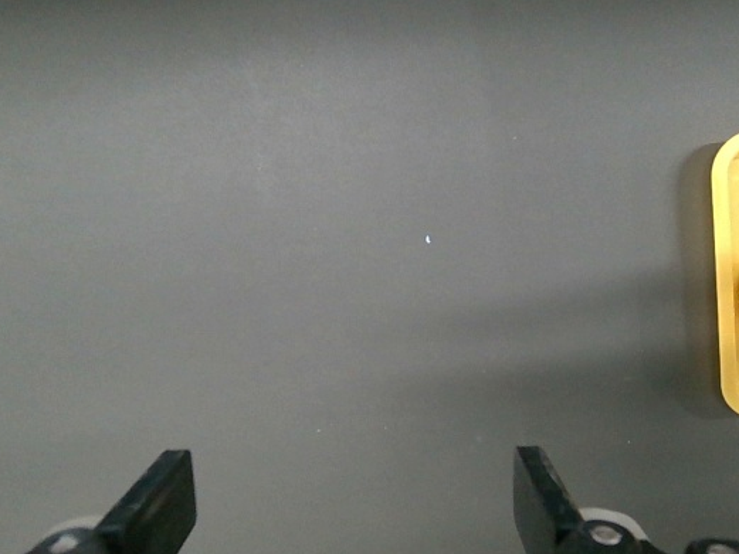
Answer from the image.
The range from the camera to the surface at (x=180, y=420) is 0.562 m.
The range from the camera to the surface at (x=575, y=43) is 0.483 m.
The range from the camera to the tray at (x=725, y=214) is 0.470 m.
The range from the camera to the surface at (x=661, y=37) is 0.477 m.
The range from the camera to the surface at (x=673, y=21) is 0.474 m.
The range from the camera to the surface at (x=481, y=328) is 0.526 m.
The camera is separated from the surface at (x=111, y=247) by 0.541 m.
